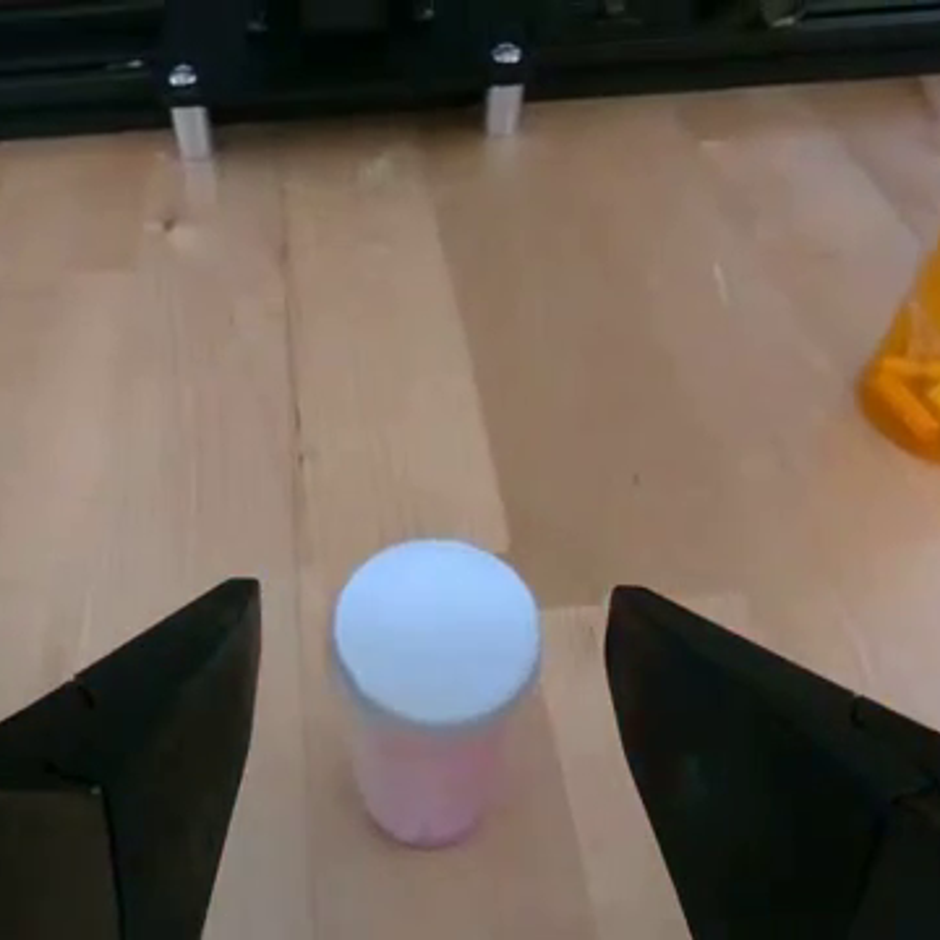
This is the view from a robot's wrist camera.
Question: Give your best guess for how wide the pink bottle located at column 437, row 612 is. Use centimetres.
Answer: 2

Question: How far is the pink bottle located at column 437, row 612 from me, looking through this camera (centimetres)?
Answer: 11

